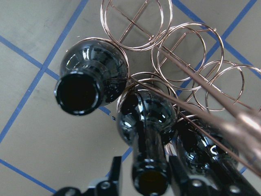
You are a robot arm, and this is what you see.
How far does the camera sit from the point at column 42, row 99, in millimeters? 377
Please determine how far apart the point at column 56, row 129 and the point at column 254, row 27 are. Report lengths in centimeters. 43.1
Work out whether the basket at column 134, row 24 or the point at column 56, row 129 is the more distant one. point at column 56, row 129
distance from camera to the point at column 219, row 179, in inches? 7.1
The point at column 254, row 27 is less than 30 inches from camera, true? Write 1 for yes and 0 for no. 1
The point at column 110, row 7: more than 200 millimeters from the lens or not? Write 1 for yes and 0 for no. 1
